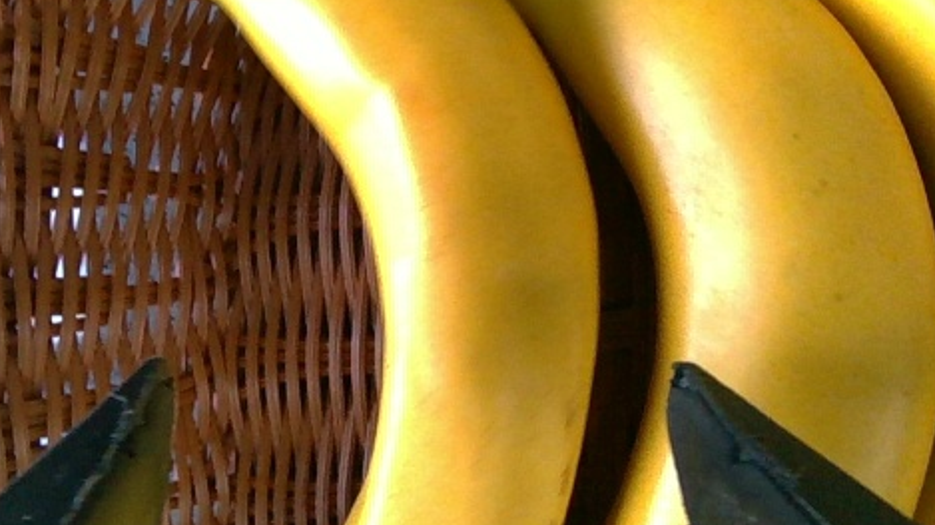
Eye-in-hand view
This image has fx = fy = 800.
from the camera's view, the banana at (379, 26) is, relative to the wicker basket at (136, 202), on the right.
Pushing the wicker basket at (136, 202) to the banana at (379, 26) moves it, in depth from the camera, closer
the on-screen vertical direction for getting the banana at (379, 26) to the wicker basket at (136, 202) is down
